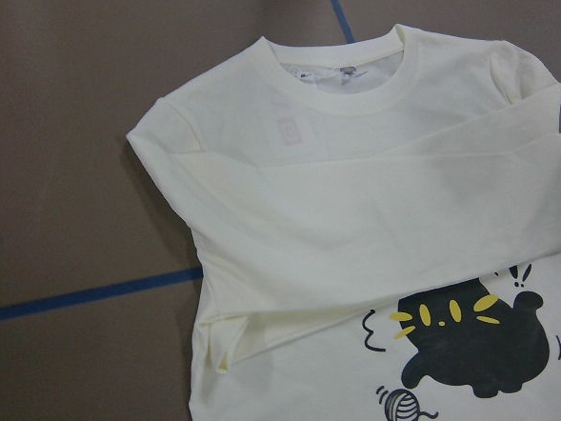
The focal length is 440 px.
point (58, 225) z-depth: 0.355 m
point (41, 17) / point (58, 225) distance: 0.215 m
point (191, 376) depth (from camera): 0.333 m
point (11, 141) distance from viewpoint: 0.373 m
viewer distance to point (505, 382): 0.385 m
